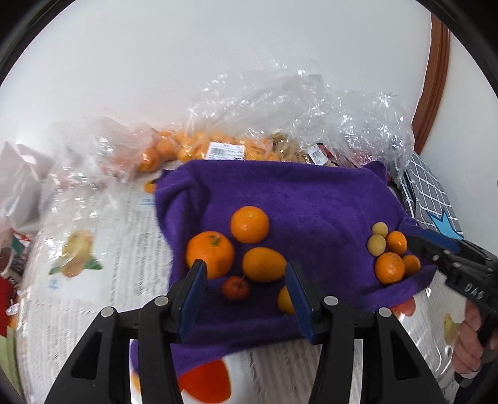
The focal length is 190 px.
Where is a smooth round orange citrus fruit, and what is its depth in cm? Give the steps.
Position in the image: (249, 223)
Edge pixels: (230, 224), (269, 224)
Apparent size = 269 - 230 = 39 px
Real size: about 4.0 cm
Depth = focal length * real size / apparent size = 190 * 4.0 / 39 = 19.5 cm
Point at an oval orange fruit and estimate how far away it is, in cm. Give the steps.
Position in the image: (211, 247)
Edge pixels: (189, 241), (231, 265)
Apparent size = sqrt((231 - 189)^2 + (265 - 241)^2) = 48 px
Real size: about 4.2 cm
Depth = focal length * real size / apparent size = 190 * 4.2 / 48 = 16.6 cm
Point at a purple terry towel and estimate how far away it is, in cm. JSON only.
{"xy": [322, 212], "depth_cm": 25.3}
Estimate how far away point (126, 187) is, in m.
0.23
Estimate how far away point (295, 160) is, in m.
0.30
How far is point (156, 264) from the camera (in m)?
0.18
